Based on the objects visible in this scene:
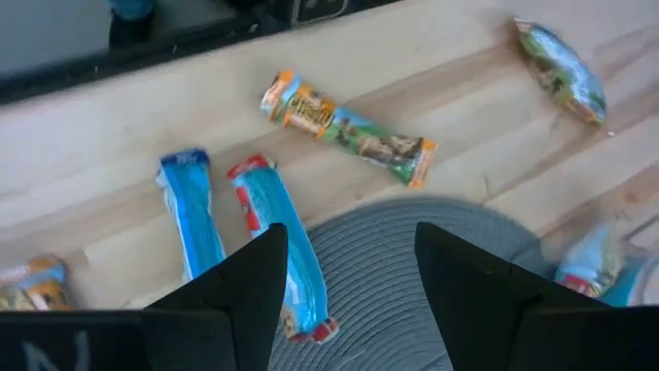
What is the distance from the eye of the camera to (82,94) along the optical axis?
0.703 ft

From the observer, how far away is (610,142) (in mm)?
329

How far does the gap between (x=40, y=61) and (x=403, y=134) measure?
9.93 inches

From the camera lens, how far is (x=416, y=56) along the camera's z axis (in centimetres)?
28.2

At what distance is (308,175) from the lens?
0.247 metres

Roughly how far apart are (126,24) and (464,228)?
0.293 m

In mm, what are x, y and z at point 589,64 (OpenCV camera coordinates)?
(263, -118, 333)

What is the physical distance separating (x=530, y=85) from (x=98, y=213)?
1.200 feet

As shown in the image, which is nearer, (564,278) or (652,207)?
(564,278)

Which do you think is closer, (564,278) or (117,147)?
(117,147)

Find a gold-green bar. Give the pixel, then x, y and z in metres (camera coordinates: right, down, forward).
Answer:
[345,126], at (0.012, -0.039, 0.233)

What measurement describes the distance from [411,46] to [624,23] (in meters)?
0.260

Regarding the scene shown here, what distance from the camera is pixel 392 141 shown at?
0.245 meters

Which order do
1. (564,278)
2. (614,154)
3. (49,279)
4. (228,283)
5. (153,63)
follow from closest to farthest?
(228,283)
(49,279)
(153,63)
(564,278)
(614,154)

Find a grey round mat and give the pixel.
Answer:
[413, 242]

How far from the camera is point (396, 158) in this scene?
245 millimetres

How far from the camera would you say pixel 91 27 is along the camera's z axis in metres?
0.220

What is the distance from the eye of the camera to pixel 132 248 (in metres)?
0.212

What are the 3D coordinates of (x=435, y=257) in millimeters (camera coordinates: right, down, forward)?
(29, 20, 92)
